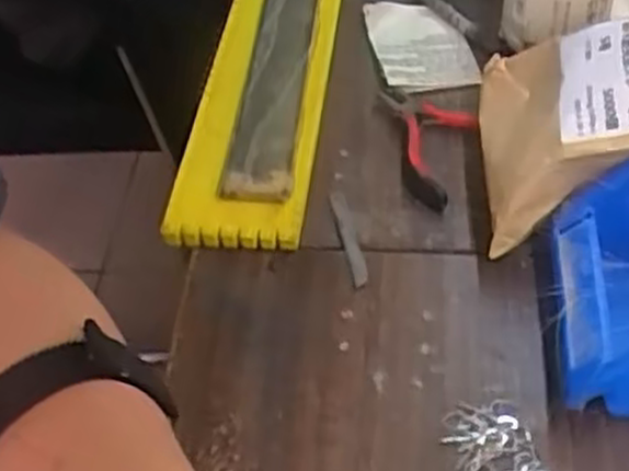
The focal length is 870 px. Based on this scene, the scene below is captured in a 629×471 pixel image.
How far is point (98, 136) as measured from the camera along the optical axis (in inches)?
40.16

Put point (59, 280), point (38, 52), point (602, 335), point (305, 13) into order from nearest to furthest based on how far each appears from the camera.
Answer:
1. point (59, 280)
2. point (602, 335)
3. point (305, 13)
4. point (38, 52)

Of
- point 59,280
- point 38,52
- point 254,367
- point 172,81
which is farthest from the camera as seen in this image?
point 38,52

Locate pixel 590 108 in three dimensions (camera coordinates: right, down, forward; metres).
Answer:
(0.149, -0.068, 0.464)

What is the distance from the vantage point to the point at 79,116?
1.015 meters

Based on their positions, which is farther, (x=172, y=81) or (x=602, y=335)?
(x=172, y=81)

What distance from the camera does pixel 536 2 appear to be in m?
0.594

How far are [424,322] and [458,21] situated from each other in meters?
0.279

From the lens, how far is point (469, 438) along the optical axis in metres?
0.427

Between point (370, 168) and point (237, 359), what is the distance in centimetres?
16.3

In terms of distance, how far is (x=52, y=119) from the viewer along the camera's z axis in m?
1.042

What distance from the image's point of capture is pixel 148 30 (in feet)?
2.783

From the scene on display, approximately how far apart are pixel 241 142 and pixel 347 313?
141mm

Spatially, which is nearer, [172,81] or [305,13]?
[305,13]

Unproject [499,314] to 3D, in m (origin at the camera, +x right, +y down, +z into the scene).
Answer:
(0.102, 0.044, 0.481)

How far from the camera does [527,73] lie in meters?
0.531

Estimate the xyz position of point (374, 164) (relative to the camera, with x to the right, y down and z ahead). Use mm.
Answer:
(38, -45, 561)

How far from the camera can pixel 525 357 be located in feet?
1.493

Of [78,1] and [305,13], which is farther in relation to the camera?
[78,1]

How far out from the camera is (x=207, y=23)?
85.8 centimetres

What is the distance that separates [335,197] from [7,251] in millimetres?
230

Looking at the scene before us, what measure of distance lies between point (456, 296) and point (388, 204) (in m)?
0.080

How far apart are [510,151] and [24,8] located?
0.649m
